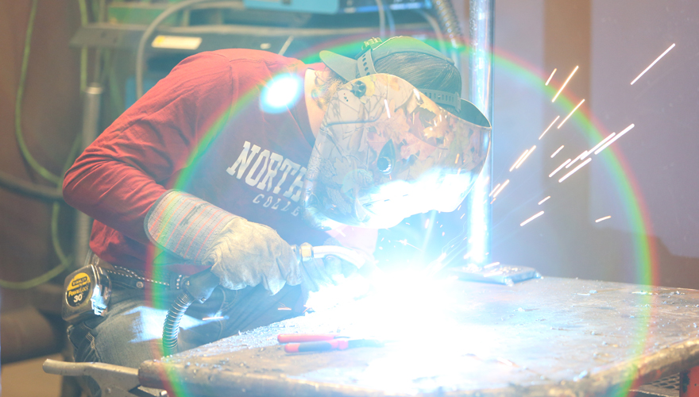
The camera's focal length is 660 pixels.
[request] The striped glove cuff — how long is it?
Options: 288mm | 152mm
[reply] 152mm
[request] Determine the length of the leather welding glove at (222, 243).
Options: 167mm | 688mm | 267mm | 429mm
[reply] 267mm
[request] need width of the welding helmet
Options: 117mm | 28mm | 57mm | 241mm
[reply] 241mm
